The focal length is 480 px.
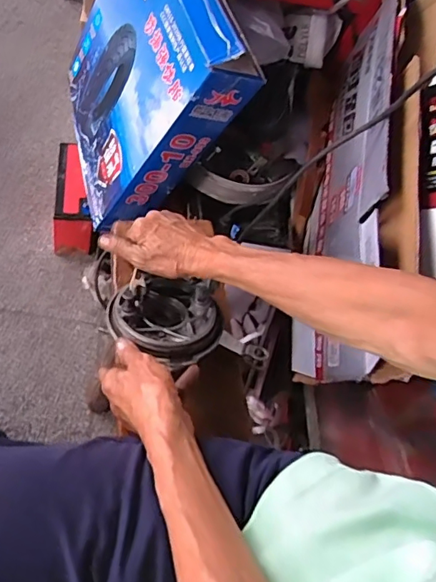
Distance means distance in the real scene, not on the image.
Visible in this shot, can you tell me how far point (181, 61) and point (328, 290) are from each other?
36.9 centimetres

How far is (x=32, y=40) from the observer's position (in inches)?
48.97

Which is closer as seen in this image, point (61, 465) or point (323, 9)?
point (61, 465)

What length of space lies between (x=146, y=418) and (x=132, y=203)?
17.19 inches

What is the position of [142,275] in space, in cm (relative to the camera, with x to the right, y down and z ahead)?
(-8.7, -2.2, 53.9)

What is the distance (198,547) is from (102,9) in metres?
0.853

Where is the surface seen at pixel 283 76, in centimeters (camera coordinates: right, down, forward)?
(11.8, -38.6, 82.6)

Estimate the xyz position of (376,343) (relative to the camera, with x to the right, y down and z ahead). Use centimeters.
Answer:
(11.6, 3.1, 42.5)

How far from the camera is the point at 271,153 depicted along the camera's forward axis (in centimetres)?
85.8

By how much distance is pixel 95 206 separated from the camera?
0.847 m

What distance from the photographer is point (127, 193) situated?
2.492ft

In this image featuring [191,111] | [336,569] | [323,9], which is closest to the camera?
[336,569]

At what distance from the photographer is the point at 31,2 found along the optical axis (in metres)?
1.311

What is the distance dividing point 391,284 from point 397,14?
0.456 meters

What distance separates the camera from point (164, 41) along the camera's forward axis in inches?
24.93

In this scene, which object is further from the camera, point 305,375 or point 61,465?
point 305,375

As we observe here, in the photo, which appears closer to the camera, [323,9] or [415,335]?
[415,335]

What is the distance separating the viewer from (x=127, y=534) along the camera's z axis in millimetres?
387

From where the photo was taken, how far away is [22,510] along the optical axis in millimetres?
371

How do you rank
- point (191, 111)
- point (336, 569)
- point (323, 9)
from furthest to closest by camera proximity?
point (323, 9)
point (191, 111)
point (336, 569)

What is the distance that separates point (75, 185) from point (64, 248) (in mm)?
164

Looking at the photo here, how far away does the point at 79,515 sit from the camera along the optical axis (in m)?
0.382

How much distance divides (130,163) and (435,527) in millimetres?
547
